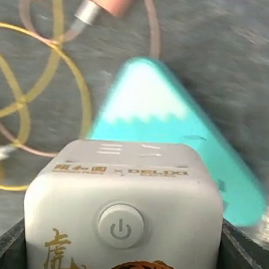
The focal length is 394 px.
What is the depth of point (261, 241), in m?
0.286
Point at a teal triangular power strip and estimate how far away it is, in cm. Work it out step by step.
Location: (211, 152)
Endpoints: (109, 90), (258, 179)
Size in pixels = √((258 − 109)² + (179 − 90)²) = 174 px
Physical size ≈ 11.7 cm
Depth = focal length × physical size ÷ size in pixels = 394 × 11.7 ÷ 174 = 26.5 cm
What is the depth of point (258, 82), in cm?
28.4
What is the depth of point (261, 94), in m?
0.284
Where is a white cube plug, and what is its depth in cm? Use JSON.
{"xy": [122, 247], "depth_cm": 10.9}
